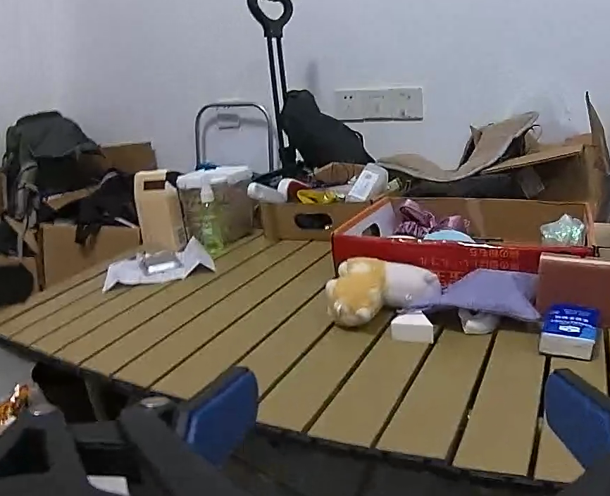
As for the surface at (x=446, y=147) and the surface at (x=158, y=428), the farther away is the surface at (x=446, y=147).
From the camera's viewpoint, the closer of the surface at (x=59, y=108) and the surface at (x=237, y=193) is the surface at (x=237, y=193).
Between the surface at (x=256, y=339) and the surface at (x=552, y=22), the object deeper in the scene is the surface at (x=552, y=22).
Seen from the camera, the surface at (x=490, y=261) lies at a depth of 578 mm.
